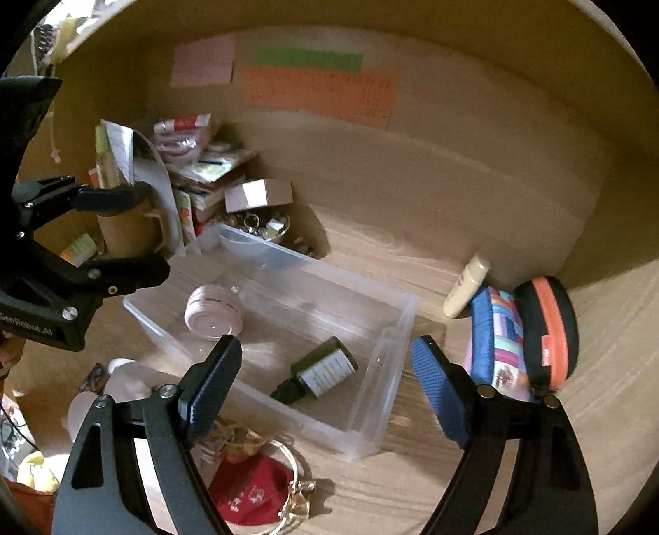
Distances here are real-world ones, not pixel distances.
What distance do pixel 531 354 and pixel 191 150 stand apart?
1.579ft

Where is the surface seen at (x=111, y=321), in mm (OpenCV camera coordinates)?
(-278, 61, 240)

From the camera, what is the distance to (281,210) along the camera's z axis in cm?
36.4

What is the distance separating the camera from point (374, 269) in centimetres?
38.9

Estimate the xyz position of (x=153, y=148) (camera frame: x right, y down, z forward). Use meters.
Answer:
(-0.198, -0.145, 0.218)

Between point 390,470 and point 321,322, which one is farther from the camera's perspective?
point 321,322

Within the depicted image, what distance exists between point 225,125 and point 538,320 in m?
0.50

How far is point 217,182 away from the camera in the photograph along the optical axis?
0.961ft

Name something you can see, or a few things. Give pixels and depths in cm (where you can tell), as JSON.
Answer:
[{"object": "white label", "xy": [318, 370], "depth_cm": 20.9}, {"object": "pale pink round case", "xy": [211, 312], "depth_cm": 22.3}, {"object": "red pouch", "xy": [246, 493]}, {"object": "clear plastic bin", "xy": [395, 354]}]

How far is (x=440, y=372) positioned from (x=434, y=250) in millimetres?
286

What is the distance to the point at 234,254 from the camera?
32.3 centimetres

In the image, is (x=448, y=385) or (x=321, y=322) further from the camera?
(x=321, y=322)

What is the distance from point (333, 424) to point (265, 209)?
0.28m

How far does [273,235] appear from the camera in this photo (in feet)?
1.08

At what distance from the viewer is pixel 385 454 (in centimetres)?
19.5

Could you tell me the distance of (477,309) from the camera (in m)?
0.29

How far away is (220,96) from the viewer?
295 millimetres

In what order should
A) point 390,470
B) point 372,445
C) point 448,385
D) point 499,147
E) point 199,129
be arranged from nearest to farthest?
point 448,385 < point 372,445 < point 390,470 < point 499,147 < point 199,129
